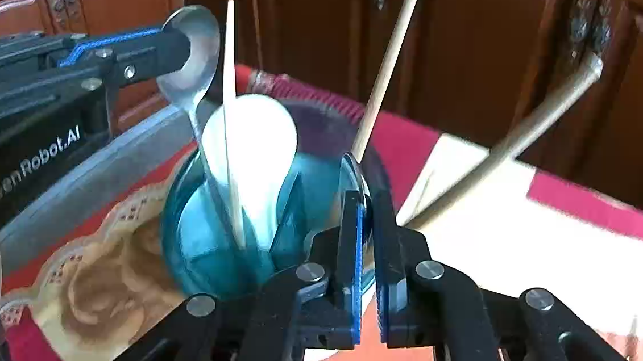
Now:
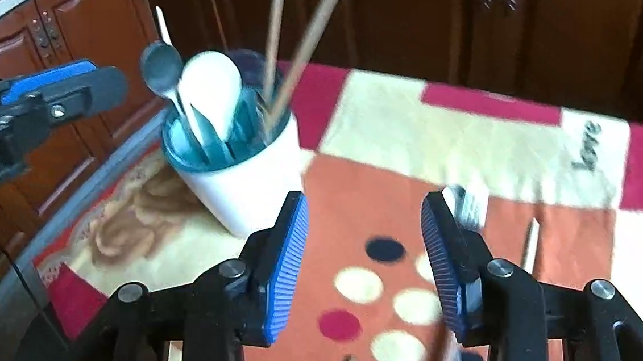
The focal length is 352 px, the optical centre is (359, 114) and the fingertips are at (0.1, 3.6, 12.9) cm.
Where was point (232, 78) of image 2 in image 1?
[288, 141]
